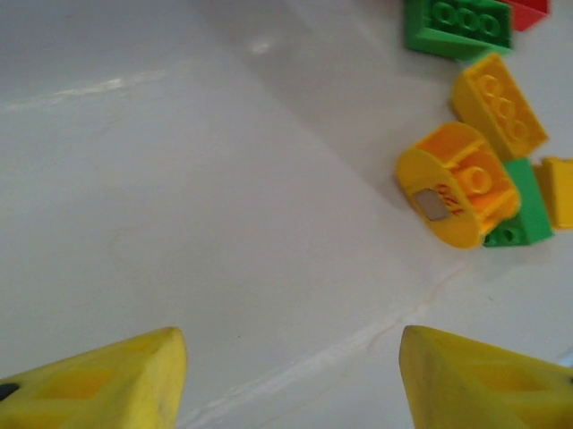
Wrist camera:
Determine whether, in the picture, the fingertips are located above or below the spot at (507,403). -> Above.
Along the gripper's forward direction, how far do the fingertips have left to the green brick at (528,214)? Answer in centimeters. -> Approximately 10.5 cm.
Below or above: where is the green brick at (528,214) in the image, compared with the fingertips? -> Above.
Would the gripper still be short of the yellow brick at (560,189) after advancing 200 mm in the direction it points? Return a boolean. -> False
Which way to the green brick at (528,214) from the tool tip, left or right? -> Right.
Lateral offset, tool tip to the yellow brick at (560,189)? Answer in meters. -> Right: 0.155 m.
